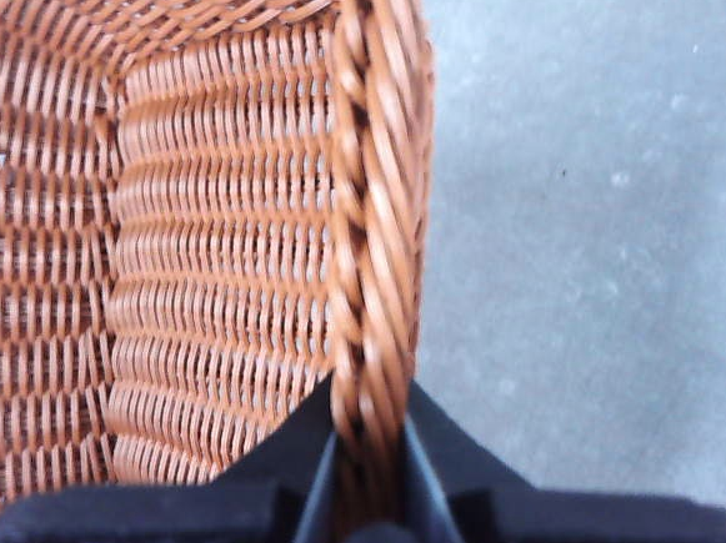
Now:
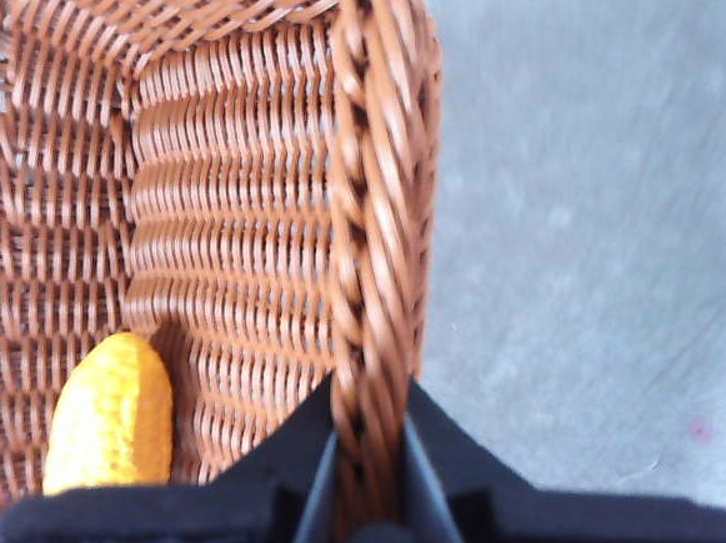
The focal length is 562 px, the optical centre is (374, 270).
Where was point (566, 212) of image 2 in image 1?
[512, 384]
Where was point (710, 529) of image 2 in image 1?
on the gripper
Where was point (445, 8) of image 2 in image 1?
hidden
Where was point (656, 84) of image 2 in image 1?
[569, 290]
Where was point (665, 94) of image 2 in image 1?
[576, 298]
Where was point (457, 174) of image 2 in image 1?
[425, 350]
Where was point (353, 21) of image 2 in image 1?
moved
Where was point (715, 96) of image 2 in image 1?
[611, 301]
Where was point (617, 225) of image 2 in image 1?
[551, 395]
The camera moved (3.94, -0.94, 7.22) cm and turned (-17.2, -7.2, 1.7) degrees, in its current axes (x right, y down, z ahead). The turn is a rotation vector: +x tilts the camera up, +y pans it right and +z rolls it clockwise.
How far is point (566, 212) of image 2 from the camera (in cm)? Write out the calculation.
Match in image 1: (512, 384)
Lens distortion: small
With the camera's turn undone = (512, 384) rotated by (17.2, 7.2, -1.7) degrees = (588, 209)
Shift in x = 588 - 566 = 22 px
Pixels from centre = 588 - 374 = 214 px
Depth = (focal length × move right - pixels from centre × move ahead) / shift = (562 × 3.94 - 214 × 7.22) / 22 = (2214.28 - 1545.08) / 22 = 669.2 / 22 = 30.4 cm
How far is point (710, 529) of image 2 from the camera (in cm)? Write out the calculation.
Match in image 1: it moves with the camera, so can't triangulate
Depth by eye ≈ 5.5 cm
